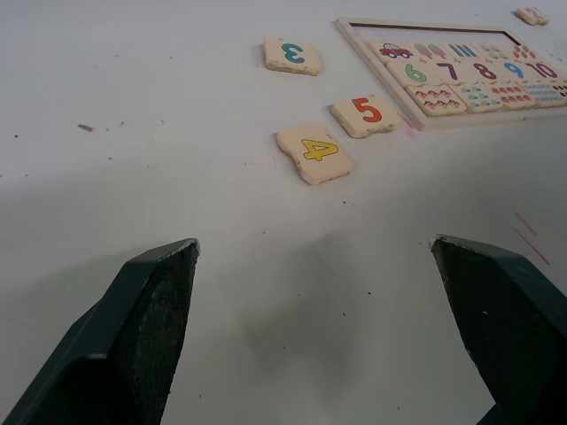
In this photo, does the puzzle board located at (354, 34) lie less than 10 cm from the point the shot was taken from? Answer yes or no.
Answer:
No.
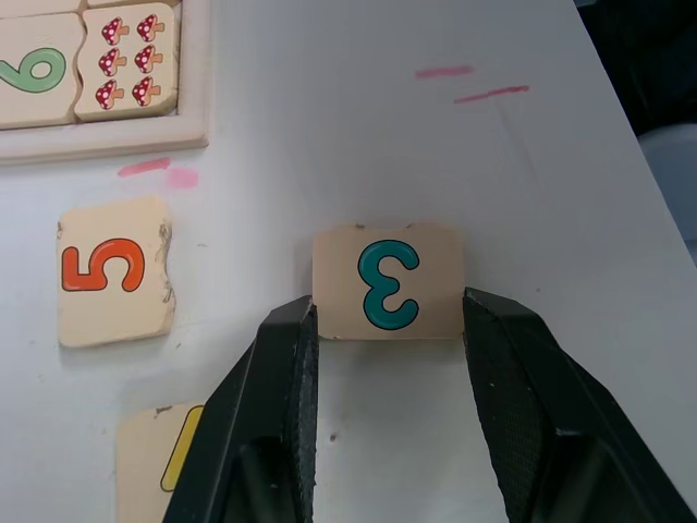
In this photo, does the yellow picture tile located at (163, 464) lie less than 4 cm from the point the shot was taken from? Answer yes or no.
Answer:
No.
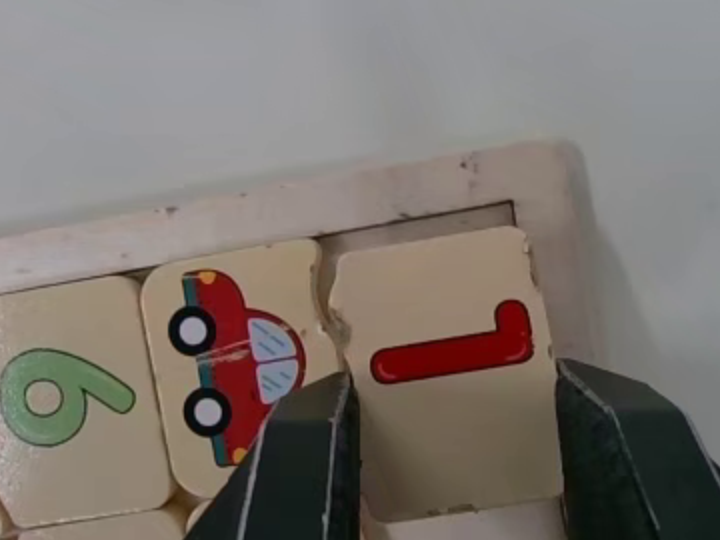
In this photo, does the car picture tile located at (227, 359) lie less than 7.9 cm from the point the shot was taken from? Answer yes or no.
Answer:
No.
